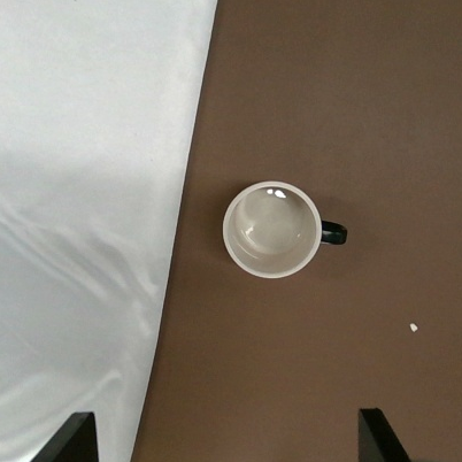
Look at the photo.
- Say whether the arm needs to shift left or right to align with the mug.
- right
- how far ahead along the gripper direction is the mug
- 35.9 cm
- How big a vertical shift, in the gripper's frame, aims the gripper at the mug?
- up 4.8 cm
